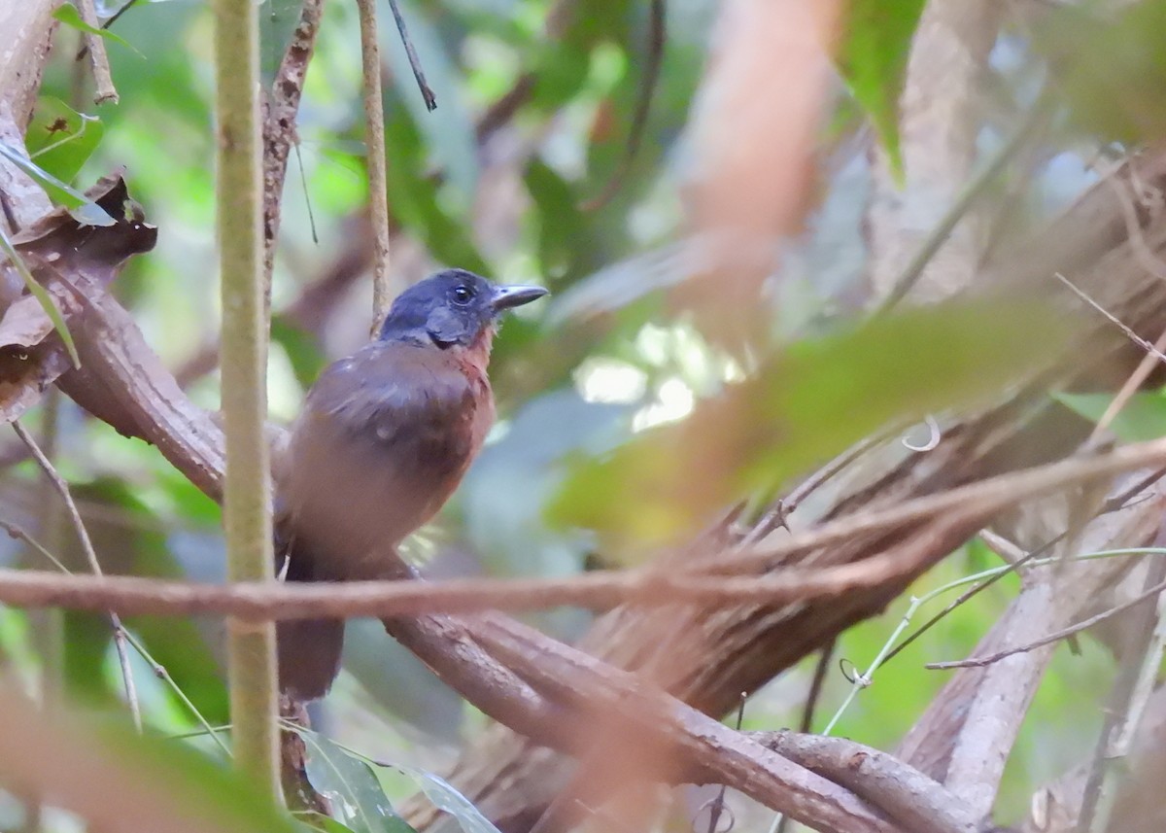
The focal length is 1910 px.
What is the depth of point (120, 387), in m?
0.514
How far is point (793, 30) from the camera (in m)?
0.267
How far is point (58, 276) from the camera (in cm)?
48.7
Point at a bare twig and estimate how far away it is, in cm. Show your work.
Location: (91, 564)
Opposite edges: (18, 421), (140, 729)
Size in the image = √((140 - 18)² + (729 - 421)²) = 331 px
Real size ≈ 8.0 cm
Distance = focal length · real size / size in the image = 1910 · 8.0 / 331 = 46.2 cm
